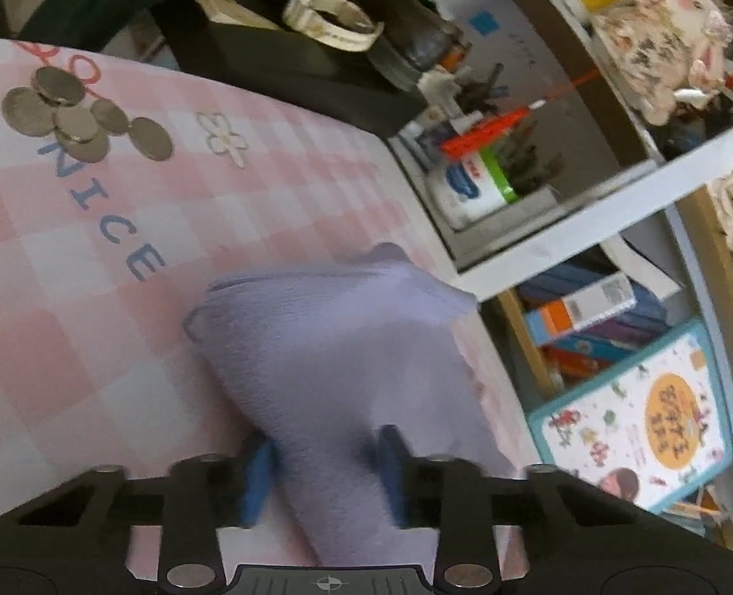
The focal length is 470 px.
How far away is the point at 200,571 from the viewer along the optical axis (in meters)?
0.056

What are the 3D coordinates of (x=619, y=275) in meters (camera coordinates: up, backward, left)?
(0.031, -0.527, -0.315)

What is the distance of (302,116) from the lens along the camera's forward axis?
358mm

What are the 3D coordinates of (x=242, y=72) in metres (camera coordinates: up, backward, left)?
(0.155, -0.289, 0.082)

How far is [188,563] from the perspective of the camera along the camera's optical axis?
5.7 cm

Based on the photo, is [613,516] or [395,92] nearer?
[613,516]

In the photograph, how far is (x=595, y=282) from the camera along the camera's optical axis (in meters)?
0.569

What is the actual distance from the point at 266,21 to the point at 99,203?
27.0cm

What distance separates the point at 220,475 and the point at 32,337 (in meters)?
0.068

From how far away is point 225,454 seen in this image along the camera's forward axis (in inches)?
5.81

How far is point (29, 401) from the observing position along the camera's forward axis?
0.316 ft

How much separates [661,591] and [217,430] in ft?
0.453

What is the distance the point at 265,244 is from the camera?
0.229 metres

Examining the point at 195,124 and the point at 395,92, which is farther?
the point at 395,92

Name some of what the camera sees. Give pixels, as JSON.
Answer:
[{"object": "lavender cloth", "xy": [349, 368]}]

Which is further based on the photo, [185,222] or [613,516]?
[185,222]

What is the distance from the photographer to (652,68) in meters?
0.429

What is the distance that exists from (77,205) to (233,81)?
192mm
